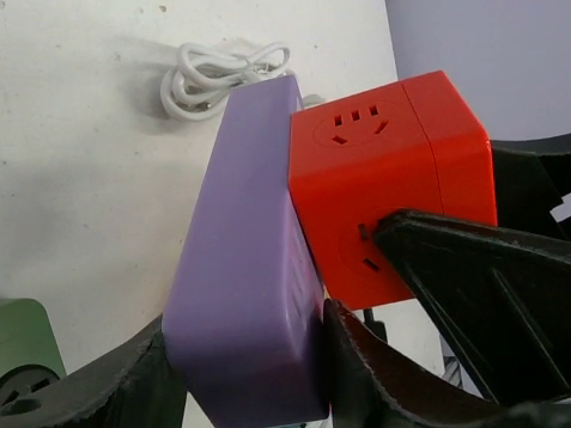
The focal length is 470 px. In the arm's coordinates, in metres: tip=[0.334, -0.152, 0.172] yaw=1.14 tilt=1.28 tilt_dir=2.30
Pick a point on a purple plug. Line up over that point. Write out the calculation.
Purple plug: at (248, 257)
Going straight down, the gripper lands at: (259, 303)
Gap right in the picture ≈ -0.026 m
Gap up in the picture ≈ 0.010 m
Picture right, in the arm's axes = (cos(yaw), sin(yaw)) = (cos(1.14), sin(1.14)) = (0.418, 0.909)
Picture up, in the arm's axes = (-sin(yaw), cos(yaw)) = (-0.909, 0.418)
Move = gap right × picture right + gap up × picture up = -0.026 × (0.418, 0.909) + 0.010 × (-0.909, 0.418) = (-0.020, -0.019) m
New position = tip + move = (0.334, -0.152) + (-0.020, -0.019) = (0.314, -0.171) m
Distance to move = √((-0.020)² + (-0.019)²) = 0.028 m
Lined up before the move (within 0.02 m)? 0.028 ≥ 0.02, so no
